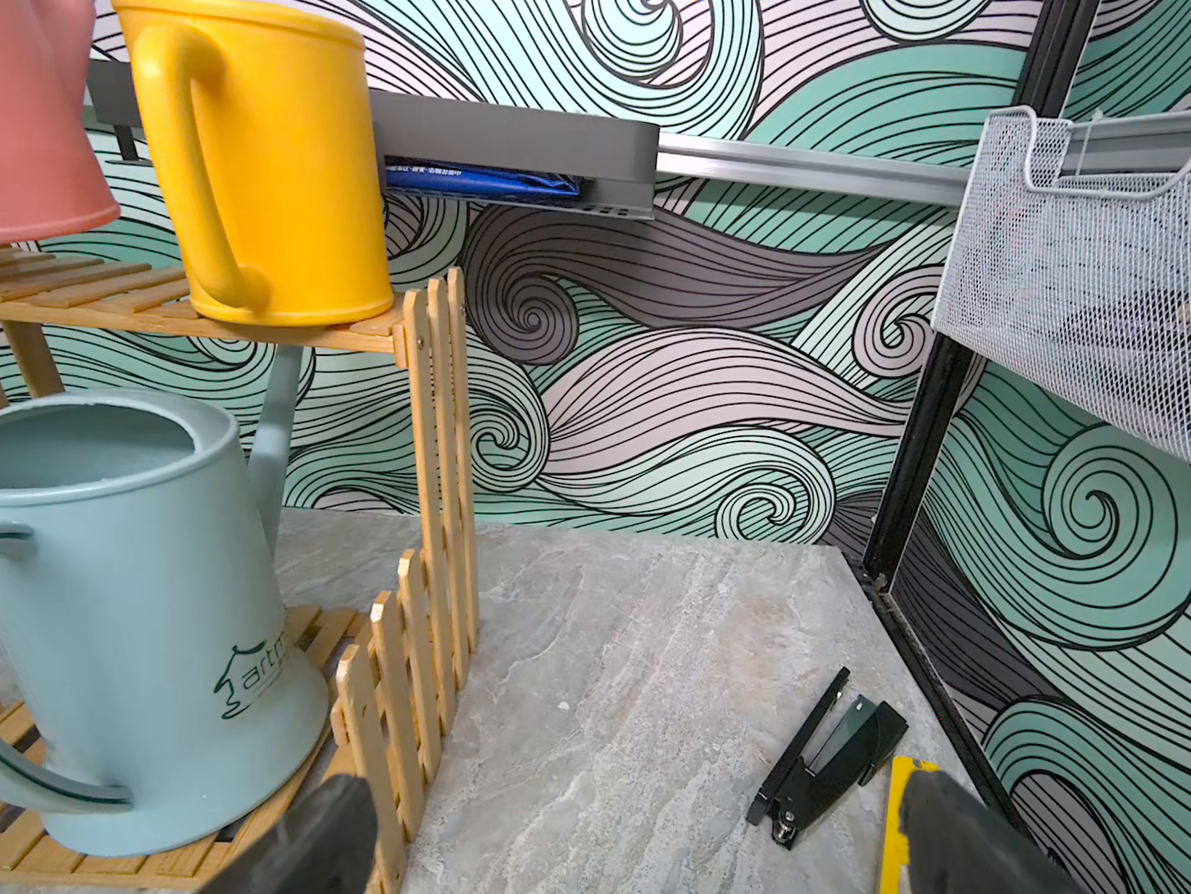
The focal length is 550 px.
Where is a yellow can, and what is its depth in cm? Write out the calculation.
Position in the image: (284, 170)
Endpoints: (156, 171), (375, 144)
Span in pixels = sqrt((375 - 156)^2 + (171 - 144)^2) = 221 px
Physical span: about 9.6 cm
Distance = focal length * physical span / span in pixels = 550 * 9.6 / 221 = 23.9 cm
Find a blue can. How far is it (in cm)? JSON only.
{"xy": [123, 597], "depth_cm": 25.0}
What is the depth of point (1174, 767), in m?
0.348
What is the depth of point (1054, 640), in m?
0.444
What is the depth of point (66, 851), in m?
0.302
